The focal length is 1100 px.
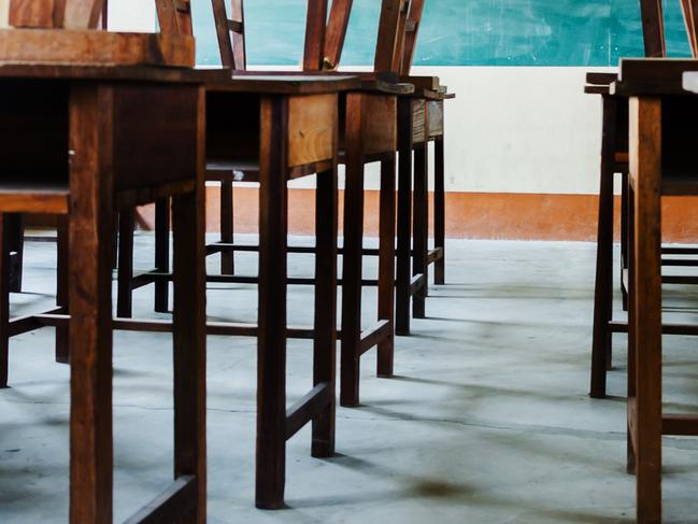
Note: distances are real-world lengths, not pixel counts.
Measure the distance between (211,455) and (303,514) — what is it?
1.22 feet

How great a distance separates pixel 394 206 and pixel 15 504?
4.56ft

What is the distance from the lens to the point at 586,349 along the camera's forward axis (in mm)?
3300

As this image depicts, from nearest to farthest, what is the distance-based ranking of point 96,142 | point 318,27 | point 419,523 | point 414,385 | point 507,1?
point 96,142, point 419,523, point 414,385, point 318,27, point 507,1

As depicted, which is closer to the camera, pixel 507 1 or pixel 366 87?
pixel 366 87

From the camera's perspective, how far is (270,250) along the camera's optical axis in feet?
6.23

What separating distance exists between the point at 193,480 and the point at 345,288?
104cm

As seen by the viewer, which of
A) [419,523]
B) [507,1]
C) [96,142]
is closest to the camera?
[96,142]

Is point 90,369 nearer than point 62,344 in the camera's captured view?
Yes

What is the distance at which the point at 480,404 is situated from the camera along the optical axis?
2627mm

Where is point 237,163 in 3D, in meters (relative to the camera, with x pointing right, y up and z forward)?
(-0.23, 0.21, 2.31)

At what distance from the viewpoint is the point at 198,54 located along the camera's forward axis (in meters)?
6.23

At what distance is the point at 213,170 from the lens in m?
2.22

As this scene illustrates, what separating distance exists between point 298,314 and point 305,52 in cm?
91

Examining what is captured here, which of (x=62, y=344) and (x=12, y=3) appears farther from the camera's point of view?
(x=62, y=344)

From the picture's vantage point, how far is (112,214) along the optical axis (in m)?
1.23

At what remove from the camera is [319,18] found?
3.52 m

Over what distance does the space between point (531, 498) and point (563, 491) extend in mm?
75

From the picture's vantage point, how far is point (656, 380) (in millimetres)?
1791

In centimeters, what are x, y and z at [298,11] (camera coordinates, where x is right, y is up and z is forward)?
(-28, 140, 613)

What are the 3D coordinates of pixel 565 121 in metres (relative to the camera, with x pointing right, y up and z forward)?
(1.18, 0.77, 6.02)

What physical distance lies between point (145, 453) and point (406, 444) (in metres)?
0.53

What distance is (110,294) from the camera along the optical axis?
1.25 metres
